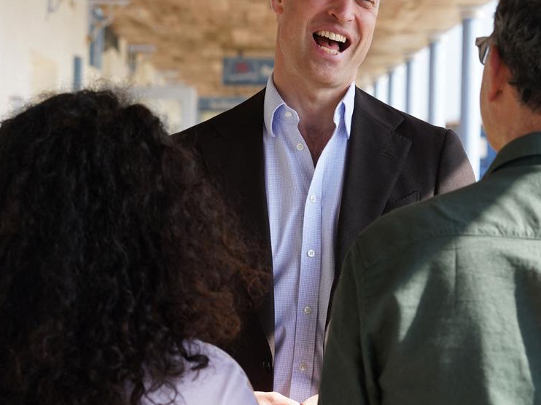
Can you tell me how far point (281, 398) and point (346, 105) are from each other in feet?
2.25

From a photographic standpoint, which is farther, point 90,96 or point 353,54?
point 353,54

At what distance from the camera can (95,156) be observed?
116 cm

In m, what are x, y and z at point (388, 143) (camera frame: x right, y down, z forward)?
(0.27, -0.13, 1.98)

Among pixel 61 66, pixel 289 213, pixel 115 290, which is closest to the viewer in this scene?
pixel 115 290

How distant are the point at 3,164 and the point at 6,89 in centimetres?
592

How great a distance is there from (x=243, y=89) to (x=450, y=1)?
32.2ft

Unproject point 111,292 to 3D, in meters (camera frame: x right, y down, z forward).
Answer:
(-0.20, 0.12, 1.12)

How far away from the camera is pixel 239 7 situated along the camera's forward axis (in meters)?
10.2

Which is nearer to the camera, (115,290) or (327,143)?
(115,290)

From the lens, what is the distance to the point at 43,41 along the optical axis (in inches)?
310

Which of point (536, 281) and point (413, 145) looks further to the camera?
point (413, 145)

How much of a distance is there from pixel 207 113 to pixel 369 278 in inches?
715

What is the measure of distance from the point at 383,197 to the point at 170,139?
30.4 inches

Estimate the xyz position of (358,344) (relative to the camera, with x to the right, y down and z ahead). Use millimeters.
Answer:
(123, 199, 1231)

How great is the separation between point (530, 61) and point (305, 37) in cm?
94

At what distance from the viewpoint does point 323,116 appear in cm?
204

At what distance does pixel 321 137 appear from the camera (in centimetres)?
204

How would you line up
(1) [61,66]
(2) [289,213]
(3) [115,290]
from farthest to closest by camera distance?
(1) [61,66] > (2) [289,213] > (3) [115,290]

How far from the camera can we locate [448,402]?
1.15 metres

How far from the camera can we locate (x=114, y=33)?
12.0 m

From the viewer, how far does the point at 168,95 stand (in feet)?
38.8

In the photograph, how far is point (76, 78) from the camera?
9315 millimetres
